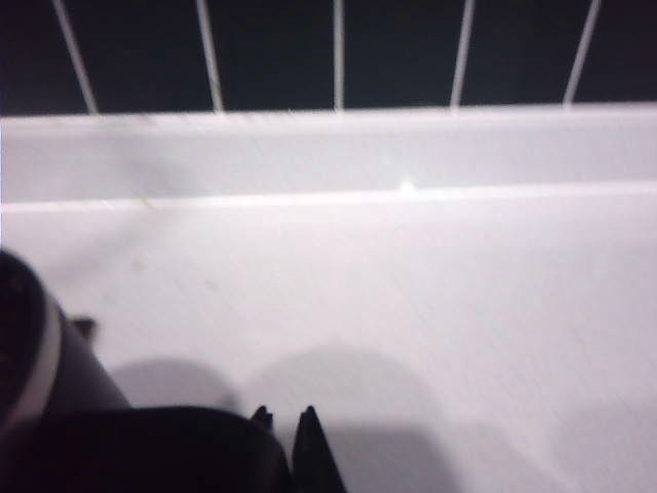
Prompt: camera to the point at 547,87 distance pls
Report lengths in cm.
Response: 30.6 centimetres

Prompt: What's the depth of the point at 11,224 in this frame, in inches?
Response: 11.7 inches

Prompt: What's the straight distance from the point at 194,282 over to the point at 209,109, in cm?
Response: 11.4 centimetres

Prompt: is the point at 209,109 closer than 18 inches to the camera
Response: yes

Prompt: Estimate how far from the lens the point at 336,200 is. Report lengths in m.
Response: 0.325 metres

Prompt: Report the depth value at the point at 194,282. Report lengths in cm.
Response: 25.8 centimetres

